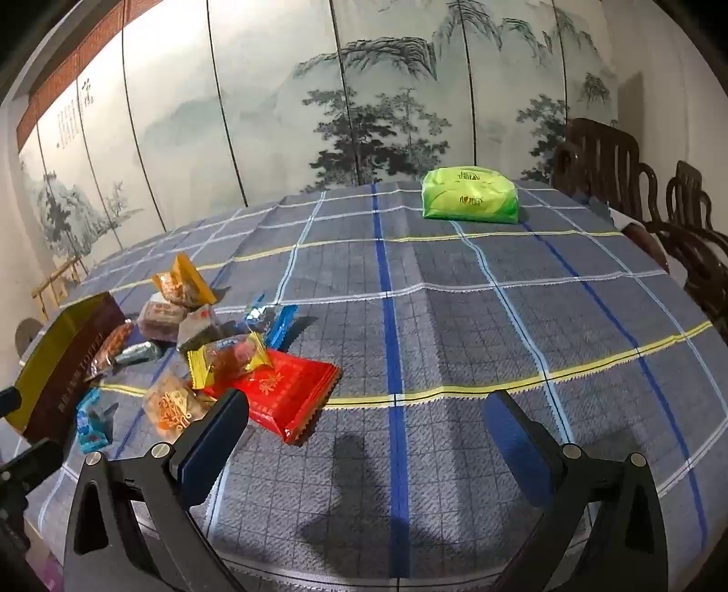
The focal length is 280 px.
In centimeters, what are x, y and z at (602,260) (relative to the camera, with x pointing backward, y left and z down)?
(-25.0, -29.3, -6.0)

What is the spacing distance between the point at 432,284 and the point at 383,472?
170 millimetres

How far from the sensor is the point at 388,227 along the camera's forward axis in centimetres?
36.1

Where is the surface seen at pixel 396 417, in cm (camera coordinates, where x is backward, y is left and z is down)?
(-15.4, -1.8, 6.3)

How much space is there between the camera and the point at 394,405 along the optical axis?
0.161m

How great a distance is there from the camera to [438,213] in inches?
14.07

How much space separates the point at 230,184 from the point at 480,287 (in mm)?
1141

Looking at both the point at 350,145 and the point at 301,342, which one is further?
the point at 350,145

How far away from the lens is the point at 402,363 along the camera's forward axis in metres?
0.186

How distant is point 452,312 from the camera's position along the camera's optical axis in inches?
8.56

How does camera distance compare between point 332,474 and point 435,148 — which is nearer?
point 332,474

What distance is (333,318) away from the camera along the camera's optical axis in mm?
231

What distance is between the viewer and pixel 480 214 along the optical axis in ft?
1.107

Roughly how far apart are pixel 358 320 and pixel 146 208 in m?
1.448

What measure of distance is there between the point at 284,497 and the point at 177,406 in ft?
0.318

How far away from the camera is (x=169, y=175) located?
939 millimetres

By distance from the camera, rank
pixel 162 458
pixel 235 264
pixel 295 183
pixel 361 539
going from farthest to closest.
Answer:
pixel 295 183 → pixel 235 264 → pixel 361 539 → pixel 162 458

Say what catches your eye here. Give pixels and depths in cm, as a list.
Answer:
- green tissue pack (471, 196): 33.0 cm
- painted folding screen (319, 114): 84.0 cm
- blue-grey checked cloth (455, 319): 21.1 cm
- red packet (282, 392): 16.1 cm
